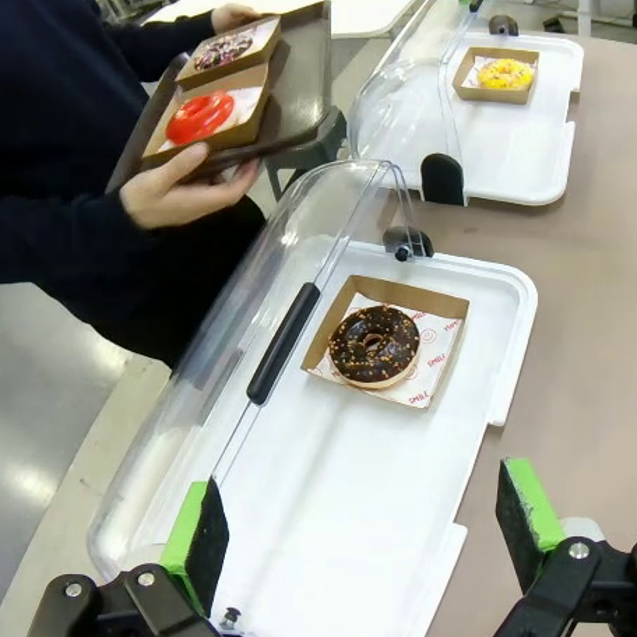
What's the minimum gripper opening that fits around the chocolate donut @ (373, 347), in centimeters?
Around 9.2 centimeters

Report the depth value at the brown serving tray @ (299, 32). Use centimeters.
Around 50.1 centimeters

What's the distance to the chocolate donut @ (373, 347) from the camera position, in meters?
Around 0.513 meters

